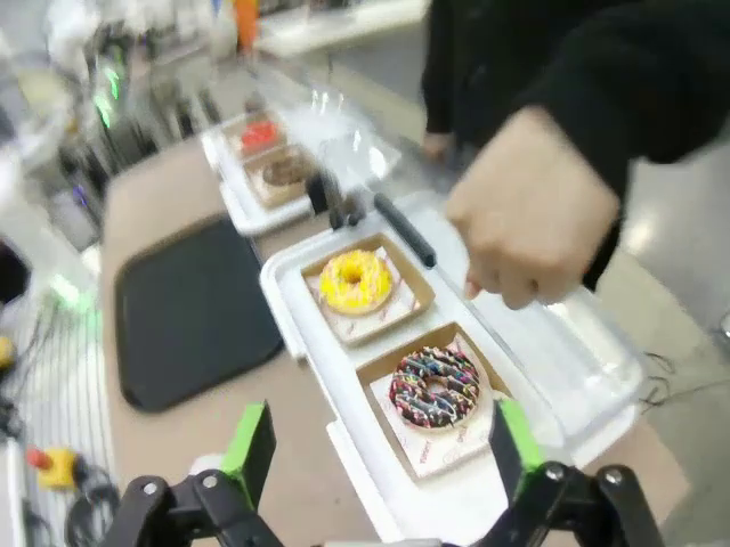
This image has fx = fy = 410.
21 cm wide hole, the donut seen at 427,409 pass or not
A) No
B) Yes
B
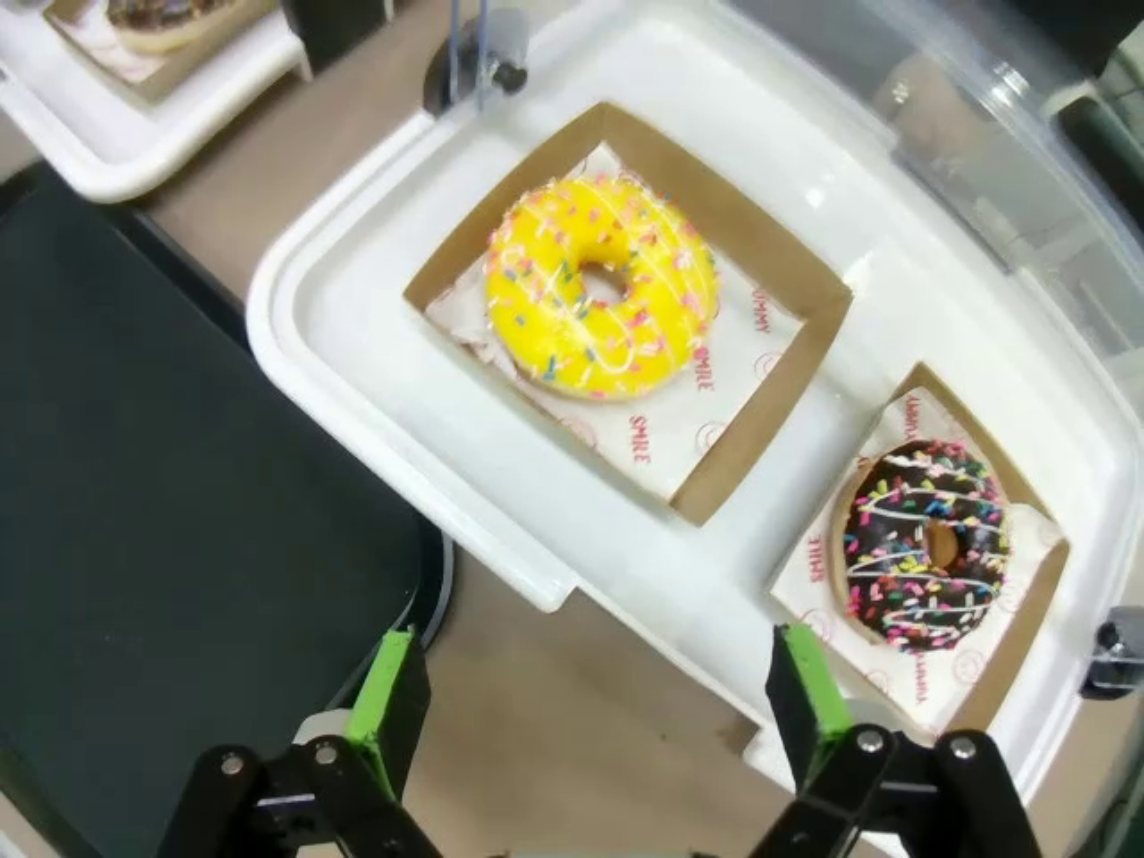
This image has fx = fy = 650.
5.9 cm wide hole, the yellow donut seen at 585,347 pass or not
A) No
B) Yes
A
